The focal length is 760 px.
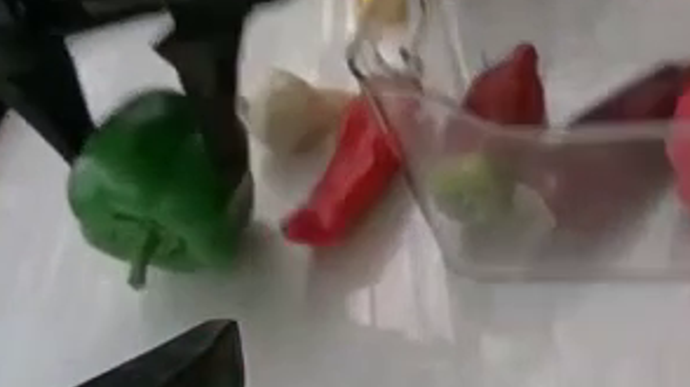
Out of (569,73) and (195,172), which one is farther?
(569,73)

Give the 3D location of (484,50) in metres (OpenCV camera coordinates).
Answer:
(0.086, -0.087, 0.460)

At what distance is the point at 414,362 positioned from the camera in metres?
0.305

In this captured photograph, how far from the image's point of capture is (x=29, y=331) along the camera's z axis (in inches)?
15.29

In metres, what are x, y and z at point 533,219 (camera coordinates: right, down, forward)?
(0.077, 0.011, 0.303)

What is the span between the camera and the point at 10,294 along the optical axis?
0.415 m

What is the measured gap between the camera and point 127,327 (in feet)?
1.215

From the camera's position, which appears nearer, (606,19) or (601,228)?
(601,228)

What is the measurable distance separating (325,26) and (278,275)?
0.230m

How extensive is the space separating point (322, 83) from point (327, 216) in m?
0.158

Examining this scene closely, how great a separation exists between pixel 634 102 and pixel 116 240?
23.3 centimetres

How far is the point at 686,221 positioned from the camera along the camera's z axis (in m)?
0.288

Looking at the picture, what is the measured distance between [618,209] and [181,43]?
0.575 feet

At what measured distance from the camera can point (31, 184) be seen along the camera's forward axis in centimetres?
49.2

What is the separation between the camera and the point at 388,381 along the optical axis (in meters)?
0.302

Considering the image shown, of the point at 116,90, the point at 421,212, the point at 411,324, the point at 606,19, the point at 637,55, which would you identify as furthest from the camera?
the point at 116,90

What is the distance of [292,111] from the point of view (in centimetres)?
43.1

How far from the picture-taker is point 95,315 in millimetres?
385

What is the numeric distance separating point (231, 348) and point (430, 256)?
0.808 feet

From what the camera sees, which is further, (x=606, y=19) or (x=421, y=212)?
(x=606, y=19)

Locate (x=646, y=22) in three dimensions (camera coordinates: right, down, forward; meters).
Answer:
(0.177, -0.101, 0.433)

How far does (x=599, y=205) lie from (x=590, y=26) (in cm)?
19.6

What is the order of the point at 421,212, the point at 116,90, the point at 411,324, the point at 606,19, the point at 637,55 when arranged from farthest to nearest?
the point at 116,90 > the point at 606,19 > the point at 637,55 > the point at 421,212 > the point at 411,324
